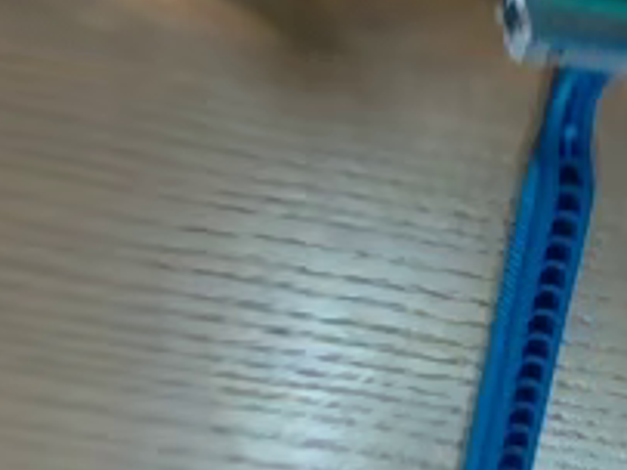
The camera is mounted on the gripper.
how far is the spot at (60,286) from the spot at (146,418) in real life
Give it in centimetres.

3 centimetres

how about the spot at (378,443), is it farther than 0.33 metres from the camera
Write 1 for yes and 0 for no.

0

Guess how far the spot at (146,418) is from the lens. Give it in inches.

8 inches

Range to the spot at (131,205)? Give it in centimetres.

19 centimetres

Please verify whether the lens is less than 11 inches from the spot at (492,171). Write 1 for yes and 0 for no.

1

